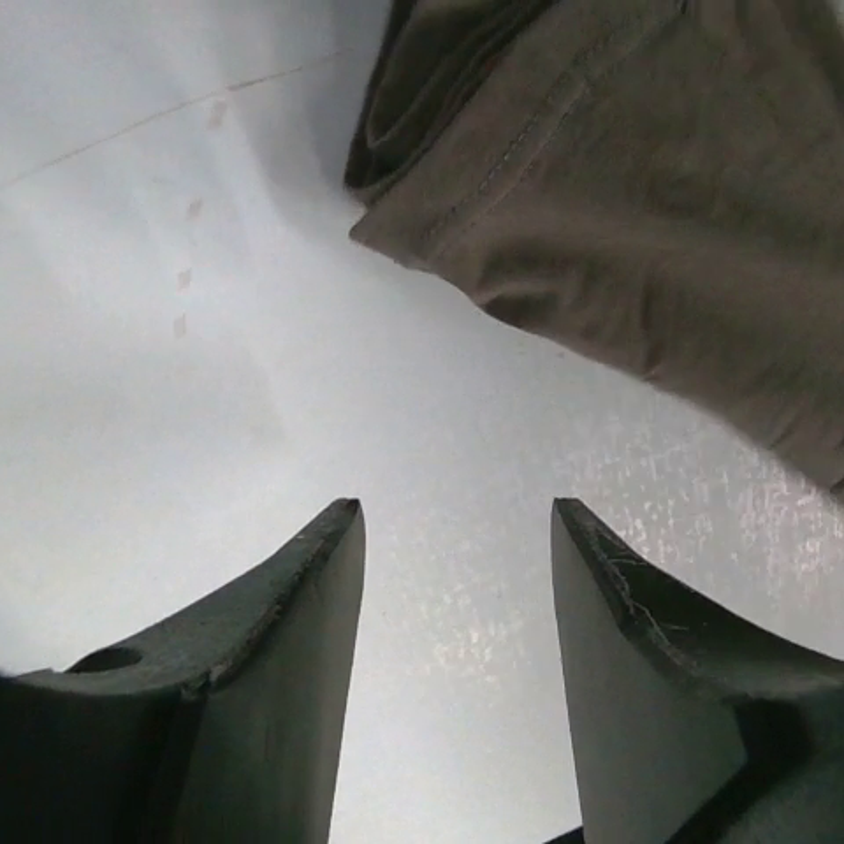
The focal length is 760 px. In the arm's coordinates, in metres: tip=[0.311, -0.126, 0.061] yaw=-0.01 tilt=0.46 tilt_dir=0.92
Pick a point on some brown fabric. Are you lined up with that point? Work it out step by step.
Brown fabric: at (630, 159)
Going straight down, the gripper lands at: (395, 399)
Error right in the image ≈ 0.056 m
Error up in the image ≈ 0.058 m
Image right, in the arm's axes = (cos(yaw), sin(yaw)) = (cos(-0.01), sin(-0.01)) = (1.000, -0.010)
Image up, in the arm's axes = (-sin(yaw), cos(yaw)) = (0.010, 1.000)
Move = error right × image right + error up × image up = 0.056 × (1.000, -0.010) + 0.058 × (0.010, 1.000) = (0.057, 0.057) m
Goal = tip + move = (0.311, -0.126) + (0.057, 0.057) = (0.368, -0.069) m
Length of the move = √(0.057² + 0.057²) = 0.081 m
Lined up (within 0.02 m)? 0.081 ≥ 0.02, so no
